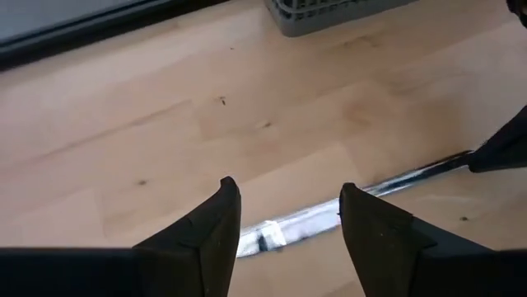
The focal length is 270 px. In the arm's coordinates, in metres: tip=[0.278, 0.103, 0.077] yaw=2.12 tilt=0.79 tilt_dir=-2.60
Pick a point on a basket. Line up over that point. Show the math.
Basket: pixel (302, 16)
Where the gripper would land: (279, 232)
Error right in the image ≈ 0.025 m
Error up in the image ≈ 0.194 m
Image right, in the arm's axes = (cos(yaw), sin(yaw)) = (cos(2.12), sin(2.12)) = (-0.522, 0.853)
Image up, in the arm's axes = (-sin(yaw), cos(yaw)) = (-0.853, -0.522)
Move = error right × image right + error up × image up = 0.025 × (-0.522, 0.853) + 0.194 × (-0.853, -0.522) = (-0.179, -0.080) m
Target = tip + move = (0.278, 0.103) + (-0.179, -0.080) = (0.099, 0.023) m
Distance to move = √((-0.179)² + (-0.080)²) = 0.196 m
Already lined up (within 0.02 m)? 0.196 ≥ 0.02, so no
